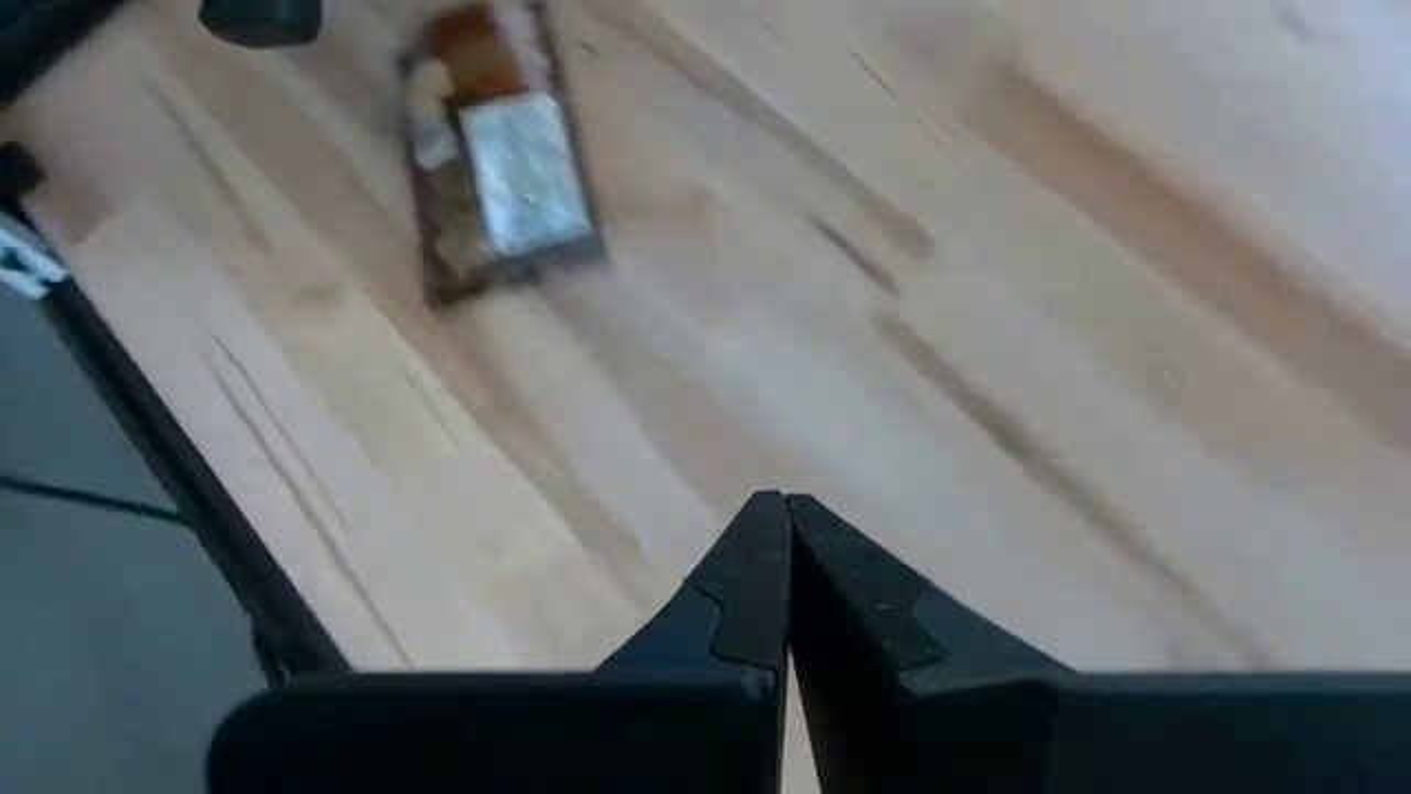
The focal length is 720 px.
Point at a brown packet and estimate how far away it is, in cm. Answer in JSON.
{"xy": [508, 212], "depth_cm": 30.5}
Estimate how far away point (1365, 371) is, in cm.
24.1
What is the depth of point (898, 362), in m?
0.266
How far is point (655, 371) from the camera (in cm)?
27.9
